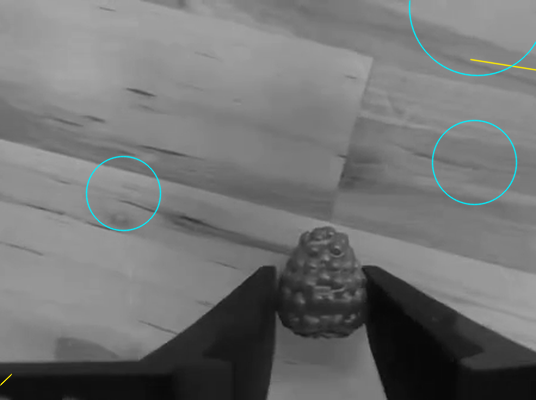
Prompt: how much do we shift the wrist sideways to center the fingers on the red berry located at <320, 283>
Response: 0.003 metres to the left.

